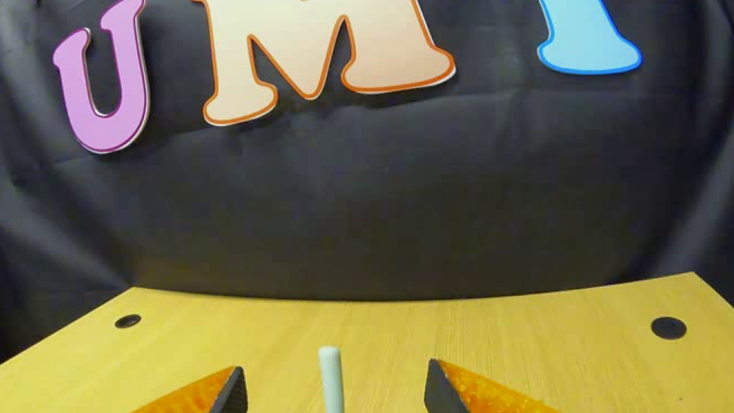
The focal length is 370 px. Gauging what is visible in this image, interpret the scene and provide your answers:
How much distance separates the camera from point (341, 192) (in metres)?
0.528

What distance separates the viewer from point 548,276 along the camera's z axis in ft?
1.688

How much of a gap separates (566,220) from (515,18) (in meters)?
0.342

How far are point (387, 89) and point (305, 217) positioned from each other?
251 millimetres

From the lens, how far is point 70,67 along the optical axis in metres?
0.446

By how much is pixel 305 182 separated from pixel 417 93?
0.223m

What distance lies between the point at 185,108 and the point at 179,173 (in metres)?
0.128

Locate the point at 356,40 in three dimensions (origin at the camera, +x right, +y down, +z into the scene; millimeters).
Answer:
(-10, -266, 455)

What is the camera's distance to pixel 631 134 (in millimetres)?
421

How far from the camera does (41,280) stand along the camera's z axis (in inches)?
21.62

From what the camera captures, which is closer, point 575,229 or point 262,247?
point 575,229

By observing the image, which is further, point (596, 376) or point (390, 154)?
point (390, 154)

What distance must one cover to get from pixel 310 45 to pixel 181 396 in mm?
500

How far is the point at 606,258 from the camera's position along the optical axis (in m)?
0.488

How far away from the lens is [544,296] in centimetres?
50.0

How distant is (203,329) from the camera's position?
0.510 m

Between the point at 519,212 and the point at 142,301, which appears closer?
the point at 519,212

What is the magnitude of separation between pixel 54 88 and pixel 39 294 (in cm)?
54.4

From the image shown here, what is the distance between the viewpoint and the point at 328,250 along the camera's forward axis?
0.563 m

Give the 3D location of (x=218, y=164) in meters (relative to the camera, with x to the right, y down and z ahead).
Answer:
(-0.241, -0.079, 0.543)

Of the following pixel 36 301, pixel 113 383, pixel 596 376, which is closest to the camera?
pixel 596 376

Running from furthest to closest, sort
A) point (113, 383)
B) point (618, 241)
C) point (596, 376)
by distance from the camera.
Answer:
point (618, 241) > point (113, 383) > point (596, 376)

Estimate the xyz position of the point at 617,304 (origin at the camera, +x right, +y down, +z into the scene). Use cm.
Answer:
(38.8, 16.2, 42.9)
